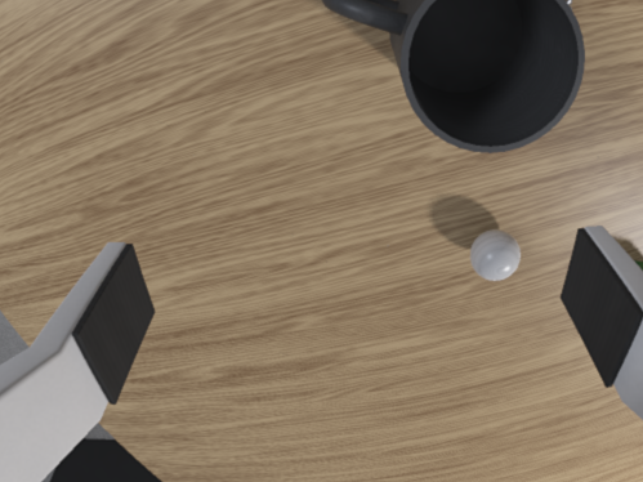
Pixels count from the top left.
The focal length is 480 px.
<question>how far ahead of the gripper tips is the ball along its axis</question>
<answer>0.165m</answer>
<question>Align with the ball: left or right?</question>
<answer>right</answer>
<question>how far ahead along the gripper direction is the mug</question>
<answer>0.189m</answer>
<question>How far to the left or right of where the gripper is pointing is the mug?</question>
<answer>0.071m to the right</answer>
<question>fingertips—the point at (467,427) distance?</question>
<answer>0.427m</answer>
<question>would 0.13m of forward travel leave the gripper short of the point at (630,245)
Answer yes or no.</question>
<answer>yes</answer>
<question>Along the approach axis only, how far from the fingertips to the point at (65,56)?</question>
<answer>0.201m</answer>
